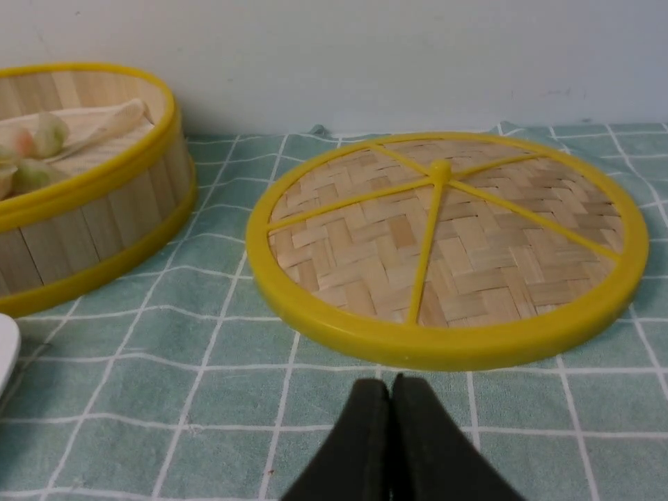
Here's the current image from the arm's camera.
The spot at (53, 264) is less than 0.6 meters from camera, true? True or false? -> true
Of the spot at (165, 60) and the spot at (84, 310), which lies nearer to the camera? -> It looks like the spot at (84, 310) is nearer.
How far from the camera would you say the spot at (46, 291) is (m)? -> The depth is 0.383 meters.
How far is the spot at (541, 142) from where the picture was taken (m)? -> About 0.542 meters from the camera.
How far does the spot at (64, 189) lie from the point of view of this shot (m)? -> It's 0.368 meters away.
